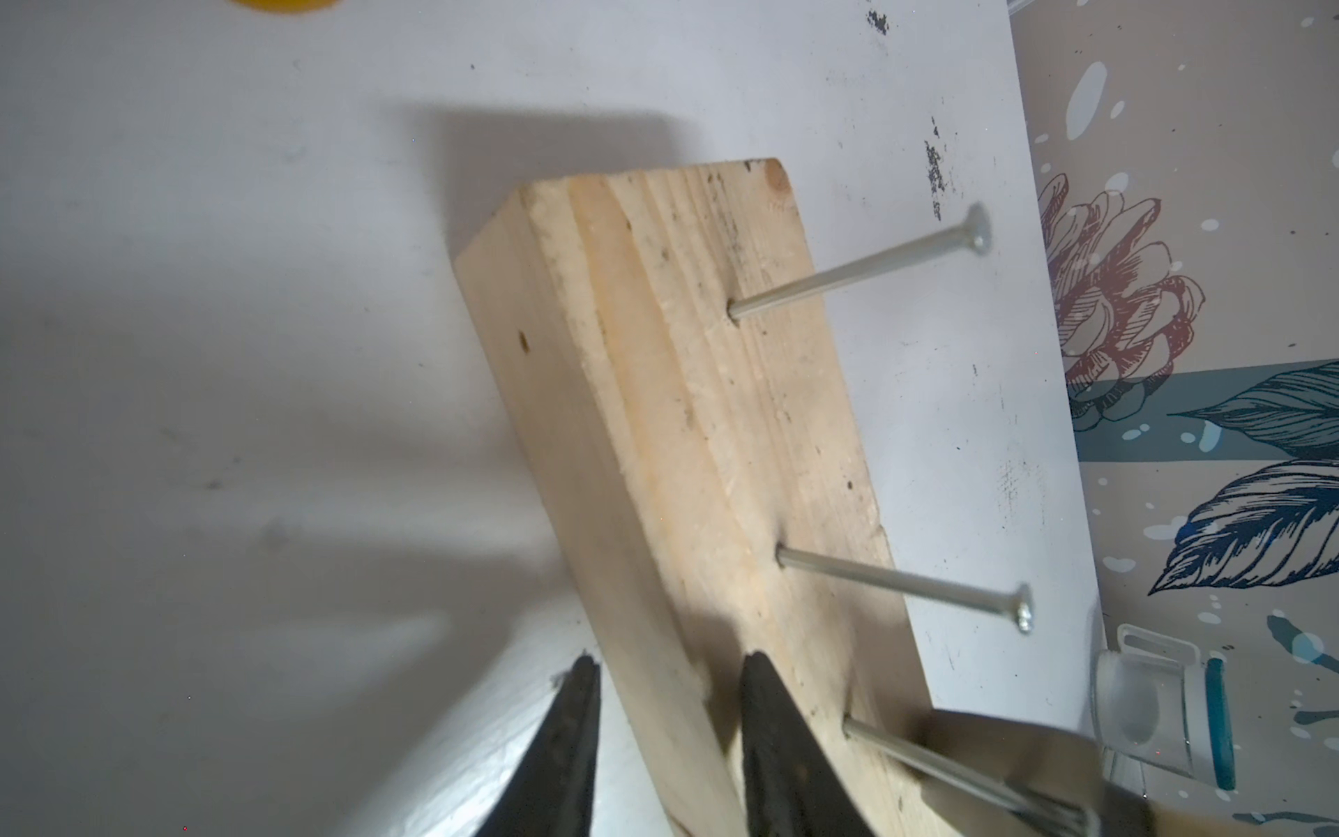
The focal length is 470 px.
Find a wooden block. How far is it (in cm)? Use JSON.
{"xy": [685, 423], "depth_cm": 9.4}
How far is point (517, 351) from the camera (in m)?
0.096
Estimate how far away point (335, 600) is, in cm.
8.7
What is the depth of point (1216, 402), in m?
0.458
